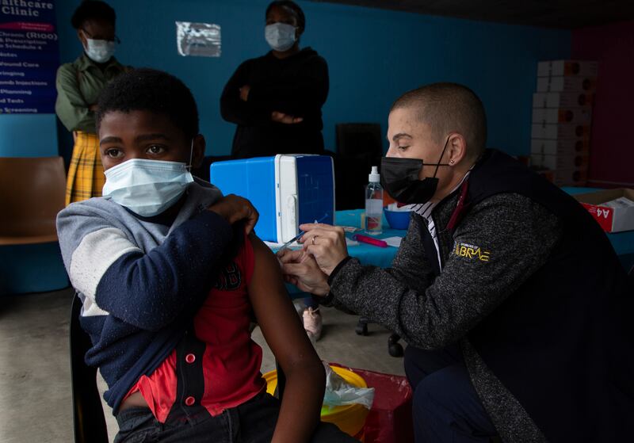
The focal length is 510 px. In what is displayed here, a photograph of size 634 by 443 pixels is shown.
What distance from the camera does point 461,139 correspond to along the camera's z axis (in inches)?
52.5

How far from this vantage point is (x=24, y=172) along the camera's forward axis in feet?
13.2

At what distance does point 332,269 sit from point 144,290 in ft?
1.74

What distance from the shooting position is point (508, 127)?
786 cm

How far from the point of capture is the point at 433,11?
21.9 ft

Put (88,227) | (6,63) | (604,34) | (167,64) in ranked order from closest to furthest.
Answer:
1. (88,227)
2. (6,63)
3. (167,64)
4. (604,34)

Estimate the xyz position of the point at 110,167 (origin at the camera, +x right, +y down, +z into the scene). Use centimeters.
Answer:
(-44, -11, 108)

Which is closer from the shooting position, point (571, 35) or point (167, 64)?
point (167, 64)

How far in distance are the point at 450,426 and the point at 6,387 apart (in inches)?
94.7

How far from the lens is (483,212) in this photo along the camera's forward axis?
3.90ft

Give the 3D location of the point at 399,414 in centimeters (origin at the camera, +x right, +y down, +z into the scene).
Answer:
(28, 66, 175)

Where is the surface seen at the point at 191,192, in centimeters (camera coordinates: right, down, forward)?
(-29, -7, 117)

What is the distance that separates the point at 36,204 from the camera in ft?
13.4

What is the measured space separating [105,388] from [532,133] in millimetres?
7444

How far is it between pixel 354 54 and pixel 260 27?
1287 millimetres

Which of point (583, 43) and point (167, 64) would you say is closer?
point (167, 64)

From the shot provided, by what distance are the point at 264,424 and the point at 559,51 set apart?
8.88m

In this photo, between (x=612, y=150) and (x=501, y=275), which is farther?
(x=612, y=150)

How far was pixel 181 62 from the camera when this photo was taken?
5.35m

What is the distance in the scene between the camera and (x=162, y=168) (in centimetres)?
108

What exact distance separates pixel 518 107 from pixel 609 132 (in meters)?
1.62

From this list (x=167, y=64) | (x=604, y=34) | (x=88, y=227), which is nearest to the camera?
(x=88, y=227)

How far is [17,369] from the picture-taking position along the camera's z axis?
2.84 metres
